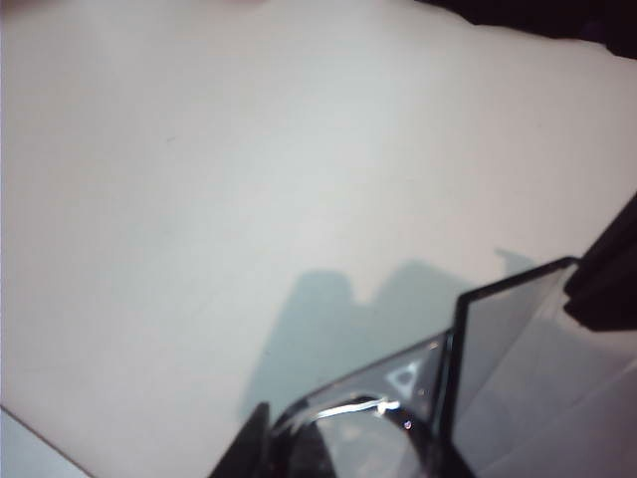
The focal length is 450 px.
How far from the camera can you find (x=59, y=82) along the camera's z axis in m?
0.326

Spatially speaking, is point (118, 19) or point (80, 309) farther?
point (118, 19)

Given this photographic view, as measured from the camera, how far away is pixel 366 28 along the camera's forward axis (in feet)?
1.419

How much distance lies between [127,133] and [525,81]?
31.5 cm

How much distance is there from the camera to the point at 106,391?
175 mm

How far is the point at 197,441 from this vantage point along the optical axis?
16.5 cm

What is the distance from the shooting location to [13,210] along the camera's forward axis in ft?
0.777

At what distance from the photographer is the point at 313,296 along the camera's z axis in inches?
8.41

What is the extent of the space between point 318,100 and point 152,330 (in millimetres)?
213

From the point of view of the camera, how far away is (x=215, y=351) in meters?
0.190

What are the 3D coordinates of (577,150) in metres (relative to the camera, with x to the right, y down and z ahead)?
(0.174, -0.062, 0.315)

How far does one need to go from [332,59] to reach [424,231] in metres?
0.206

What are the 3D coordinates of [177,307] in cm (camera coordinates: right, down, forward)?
(-6.7, 3.0, 20.4)

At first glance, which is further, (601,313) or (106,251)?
(106,251)

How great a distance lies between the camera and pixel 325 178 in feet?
0.901

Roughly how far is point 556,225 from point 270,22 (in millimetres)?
315

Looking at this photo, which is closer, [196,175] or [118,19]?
[196,175]

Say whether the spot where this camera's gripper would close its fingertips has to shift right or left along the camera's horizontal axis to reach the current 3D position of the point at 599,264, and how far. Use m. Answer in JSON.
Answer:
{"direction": "right", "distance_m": 0.066}

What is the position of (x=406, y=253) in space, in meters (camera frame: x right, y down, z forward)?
(0.042, 0.007, 0.237)

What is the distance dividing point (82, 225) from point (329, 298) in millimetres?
133

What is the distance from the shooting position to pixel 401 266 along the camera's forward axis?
23.1 cm

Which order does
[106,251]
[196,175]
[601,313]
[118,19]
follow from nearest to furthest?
[601,313]
[106,251]
[196,175]
[118,19]

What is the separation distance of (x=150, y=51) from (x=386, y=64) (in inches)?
7.63

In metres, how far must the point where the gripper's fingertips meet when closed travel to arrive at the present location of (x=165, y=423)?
0.094

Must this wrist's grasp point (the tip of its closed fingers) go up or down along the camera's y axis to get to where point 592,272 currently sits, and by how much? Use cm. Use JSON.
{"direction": "up", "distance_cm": 3.1}

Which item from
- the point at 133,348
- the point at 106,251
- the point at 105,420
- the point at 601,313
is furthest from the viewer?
the point at 106,251

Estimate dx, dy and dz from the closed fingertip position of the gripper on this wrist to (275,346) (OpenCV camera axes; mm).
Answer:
(-13, 8, 99)
